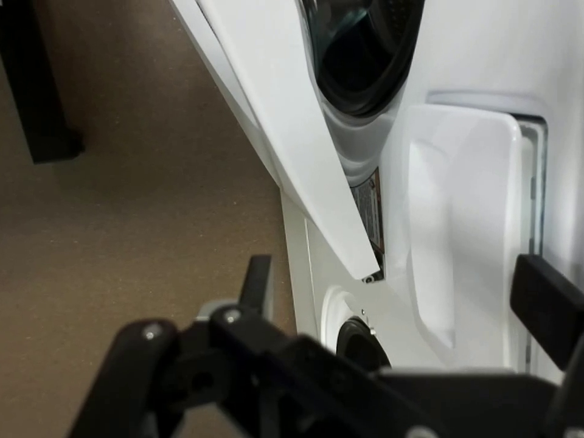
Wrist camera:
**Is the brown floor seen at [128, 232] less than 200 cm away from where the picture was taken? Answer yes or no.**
Yes.

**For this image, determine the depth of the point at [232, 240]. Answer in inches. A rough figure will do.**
39 in.

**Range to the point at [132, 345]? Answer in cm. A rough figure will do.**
10 cm.

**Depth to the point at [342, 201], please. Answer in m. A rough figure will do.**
0.28 m.

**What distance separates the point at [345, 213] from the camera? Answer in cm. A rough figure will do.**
29 cm.

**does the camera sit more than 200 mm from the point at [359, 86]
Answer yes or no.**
Yes.

